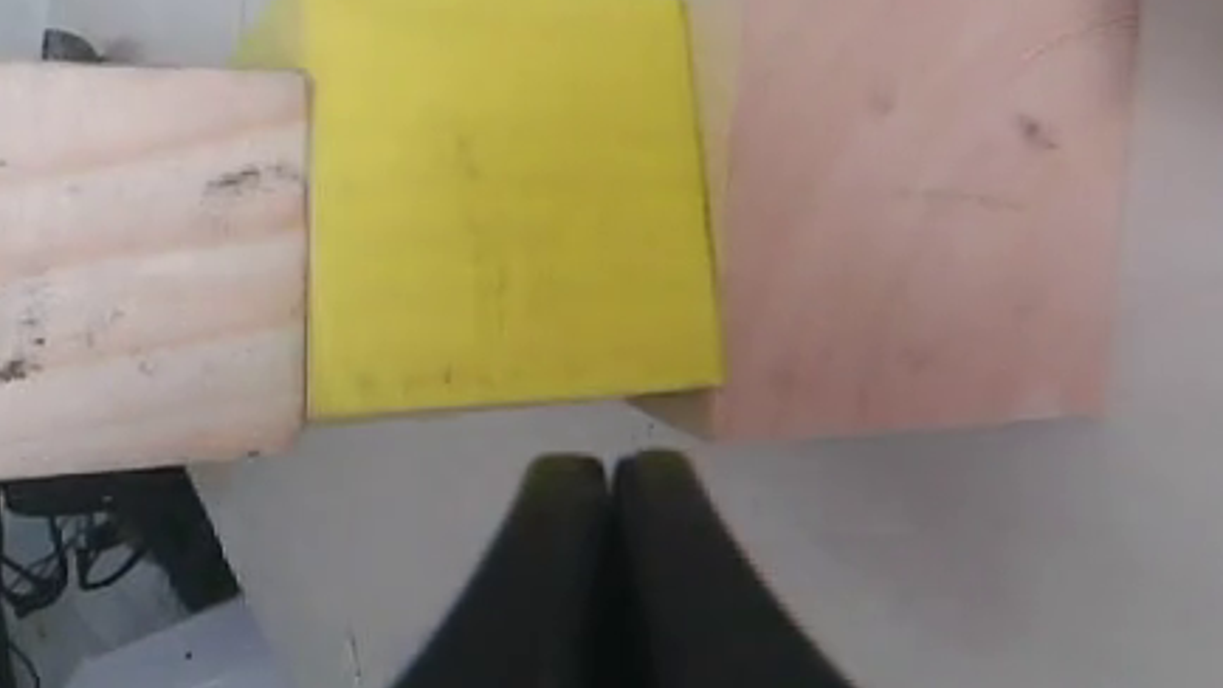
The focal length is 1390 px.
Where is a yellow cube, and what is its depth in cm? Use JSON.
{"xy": [505, 167], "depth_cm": 19.4}
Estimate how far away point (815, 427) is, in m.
0.214
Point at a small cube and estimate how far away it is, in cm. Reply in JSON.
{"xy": [85, 232], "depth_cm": 17.4}
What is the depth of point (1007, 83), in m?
0.224
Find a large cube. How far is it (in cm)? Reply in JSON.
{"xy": [914, 97], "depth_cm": 21.5}
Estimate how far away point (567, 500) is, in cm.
10.5
